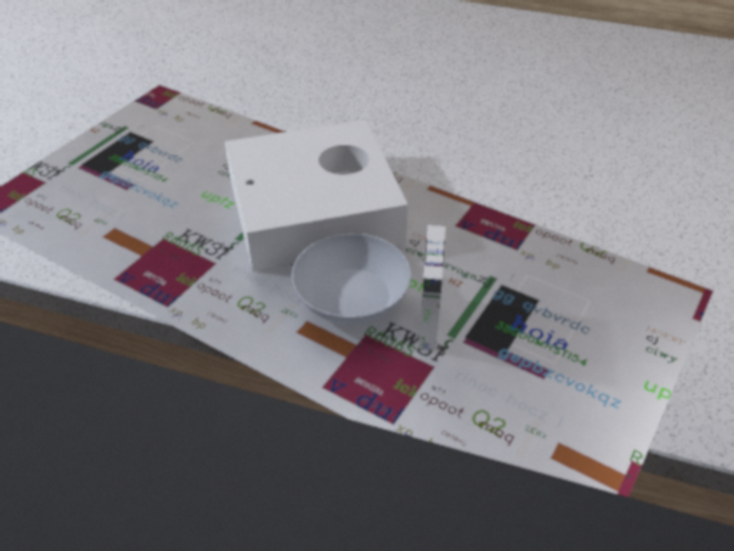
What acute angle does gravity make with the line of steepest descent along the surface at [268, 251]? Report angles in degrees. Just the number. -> 0
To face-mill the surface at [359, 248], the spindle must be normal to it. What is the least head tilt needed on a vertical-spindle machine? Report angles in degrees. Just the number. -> 60
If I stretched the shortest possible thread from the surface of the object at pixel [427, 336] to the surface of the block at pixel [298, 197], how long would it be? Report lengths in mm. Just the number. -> 70
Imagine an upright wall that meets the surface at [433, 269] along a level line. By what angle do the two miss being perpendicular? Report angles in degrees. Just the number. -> 0
